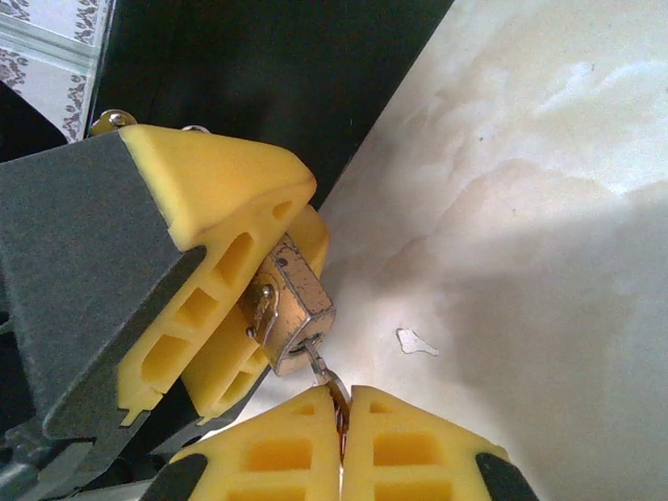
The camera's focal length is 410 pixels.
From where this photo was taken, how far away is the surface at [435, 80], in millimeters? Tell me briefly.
The distance from the camera to the surface at [435, 80] is 124 millimeters.
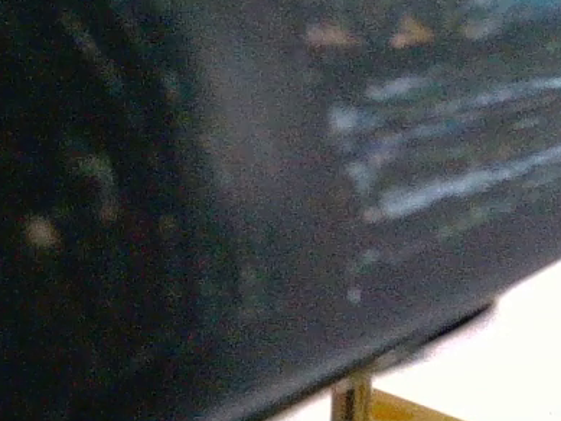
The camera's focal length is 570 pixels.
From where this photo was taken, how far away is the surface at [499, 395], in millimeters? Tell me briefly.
The distance from the camera to the surface at [499, 395] is 177 millimeters.
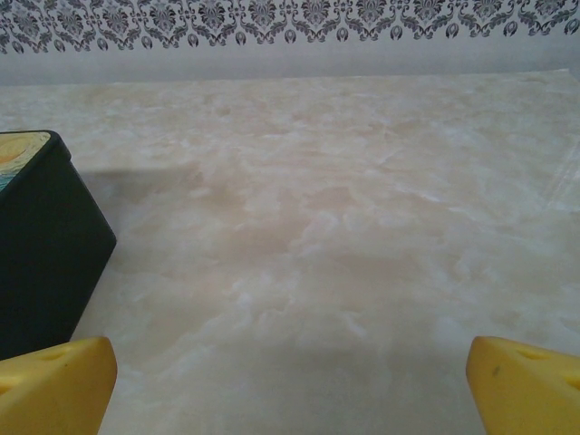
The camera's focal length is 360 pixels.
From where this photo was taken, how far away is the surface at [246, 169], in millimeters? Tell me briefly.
The distance from the camera to the surface at [246, 169] is 303 millimeters.
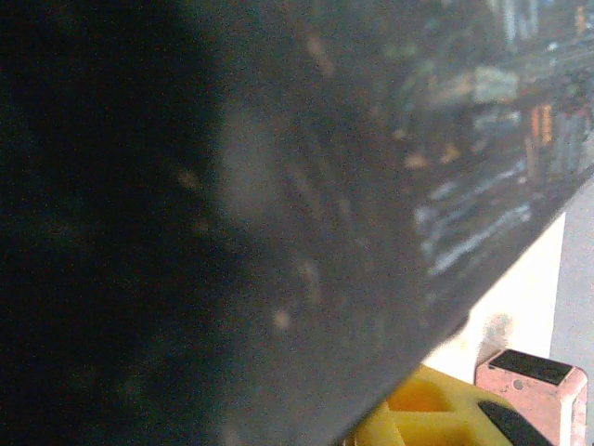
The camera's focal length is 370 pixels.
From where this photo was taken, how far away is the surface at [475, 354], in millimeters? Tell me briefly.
The distance from the camera to the surface at [475, 354] is 258 millimeters.
